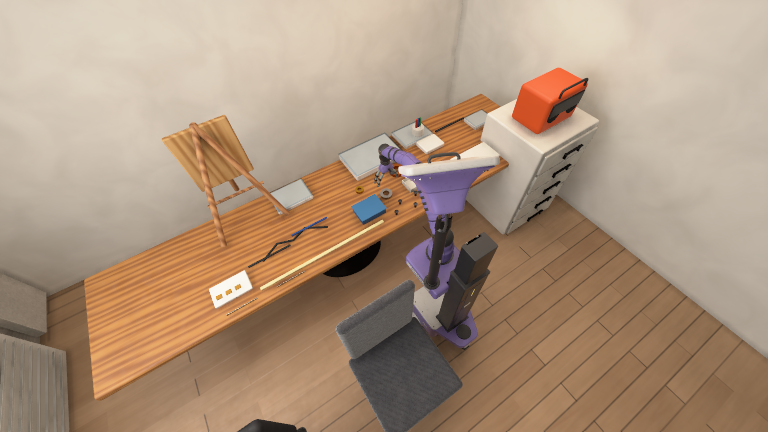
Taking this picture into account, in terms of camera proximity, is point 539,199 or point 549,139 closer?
point 549,139

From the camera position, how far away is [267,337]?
7.997 ft

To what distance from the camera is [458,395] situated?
216.2cm

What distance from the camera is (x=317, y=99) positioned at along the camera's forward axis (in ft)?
9.350

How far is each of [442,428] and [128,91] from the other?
296.3cm

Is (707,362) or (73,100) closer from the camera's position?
(73,100)

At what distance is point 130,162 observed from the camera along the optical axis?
2.345 m

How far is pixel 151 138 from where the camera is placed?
231.3 centimetres

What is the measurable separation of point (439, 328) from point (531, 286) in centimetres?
93.1

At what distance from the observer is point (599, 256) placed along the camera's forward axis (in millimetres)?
2716

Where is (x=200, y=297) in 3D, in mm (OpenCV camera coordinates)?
(-1064, 472, 1849)

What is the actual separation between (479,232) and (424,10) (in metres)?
2.041

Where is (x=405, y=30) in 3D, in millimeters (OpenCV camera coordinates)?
(193, -1666, 2866)

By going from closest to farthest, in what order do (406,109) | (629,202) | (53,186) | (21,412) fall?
(21,412), (53,186), (629,202), (406,109)

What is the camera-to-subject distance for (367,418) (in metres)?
2.107

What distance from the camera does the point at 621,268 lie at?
2.645m

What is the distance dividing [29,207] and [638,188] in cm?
436.6

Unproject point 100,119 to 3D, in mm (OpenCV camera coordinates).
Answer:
(-1837, -625, 2067)

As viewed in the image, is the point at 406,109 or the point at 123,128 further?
the point at 406,109

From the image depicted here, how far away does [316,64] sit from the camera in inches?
103.20

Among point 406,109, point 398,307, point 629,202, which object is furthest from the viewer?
point 406,109

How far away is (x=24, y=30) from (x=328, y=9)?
5.626ft

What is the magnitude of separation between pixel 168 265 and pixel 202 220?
1.180m
